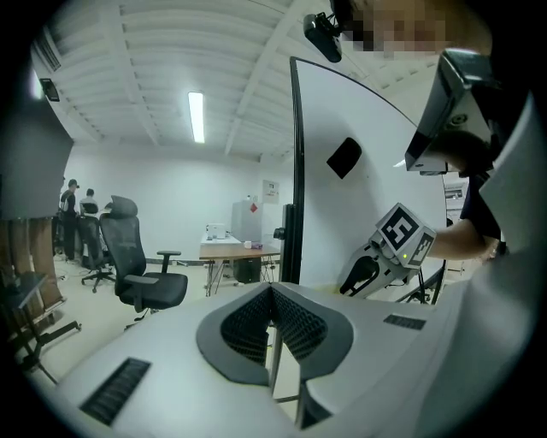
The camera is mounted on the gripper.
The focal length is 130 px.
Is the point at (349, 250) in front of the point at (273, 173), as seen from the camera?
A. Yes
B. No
A
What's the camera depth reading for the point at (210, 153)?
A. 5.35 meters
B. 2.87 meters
B
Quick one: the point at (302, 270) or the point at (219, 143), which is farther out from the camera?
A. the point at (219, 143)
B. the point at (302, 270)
A
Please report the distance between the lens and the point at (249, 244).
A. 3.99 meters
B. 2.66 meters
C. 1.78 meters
C
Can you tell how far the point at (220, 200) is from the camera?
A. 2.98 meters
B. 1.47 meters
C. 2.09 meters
A
